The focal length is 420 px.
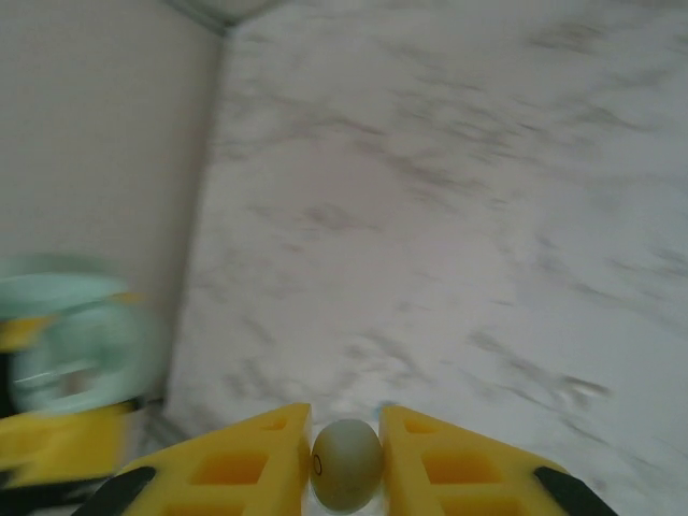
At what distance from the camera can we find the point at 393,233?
1.500ft

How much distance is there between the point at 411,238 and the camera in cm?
44.1

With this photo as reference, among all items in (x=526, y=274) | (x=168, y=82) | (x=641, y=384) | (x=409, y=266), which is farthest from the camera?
(x=168, y=82)

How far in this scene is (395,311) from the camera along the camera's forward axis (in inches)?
17.44

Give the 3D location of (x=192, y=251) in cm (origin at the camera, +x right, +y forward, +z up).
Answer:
(-27.3, 75.0, 1.2)

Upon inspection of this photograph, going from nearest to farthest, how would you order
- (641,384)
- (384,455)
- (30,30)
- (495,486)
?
(495,486)
(384,455)
(641,384)
(30,30)

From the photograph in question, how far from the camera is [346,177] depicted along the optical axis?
516mm

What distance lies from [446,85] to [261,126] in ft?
1.064

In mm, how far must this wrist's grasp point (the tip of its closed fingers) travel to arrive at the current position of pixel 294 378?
460

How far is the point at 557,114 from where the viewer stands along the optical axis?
0.356 m

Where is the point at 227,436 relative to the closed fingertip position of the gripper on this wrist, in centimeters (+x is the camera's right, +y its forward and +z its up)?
(-2.2, -2.1, 0.5)

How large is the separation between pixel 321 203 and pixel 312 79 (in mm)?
187

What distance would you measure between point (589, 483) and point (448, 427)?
1.022ft

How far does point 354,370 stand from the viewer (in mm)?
470

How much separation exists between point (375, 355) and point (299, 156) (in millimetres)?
295

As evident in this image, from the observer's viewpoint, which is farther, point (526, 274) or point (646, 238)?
point (526, 274)

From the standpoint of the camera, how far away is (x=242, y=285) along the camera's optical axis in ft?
2.081

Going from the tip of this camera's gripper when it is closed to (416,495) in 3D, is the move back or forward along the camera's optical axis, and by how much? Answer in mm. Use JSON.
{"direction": "back", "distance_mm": 37}

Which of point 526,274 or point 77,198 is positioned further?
point 77,198

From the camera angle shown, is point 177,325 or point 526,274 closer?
point 526,274

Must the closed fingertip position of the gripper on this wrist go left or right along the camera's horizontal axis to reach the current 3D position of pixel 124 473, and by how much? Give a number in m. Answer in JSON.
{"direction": "left", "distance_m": 0.034}

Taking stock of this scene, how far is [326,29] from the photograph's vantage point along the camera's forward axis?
22.84 inches

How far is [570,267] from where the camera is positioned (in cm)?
33.5

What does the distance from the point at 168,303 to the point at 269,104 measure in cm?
41.6

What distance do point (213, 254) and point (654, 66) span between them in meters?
0.614

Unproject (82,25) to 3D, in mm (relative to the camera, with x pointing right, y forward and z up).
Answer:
(-411, 649, 363)

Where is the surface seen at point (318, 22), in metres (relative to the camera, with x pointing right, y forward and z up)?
(-0.039, 0.594, 0.336)
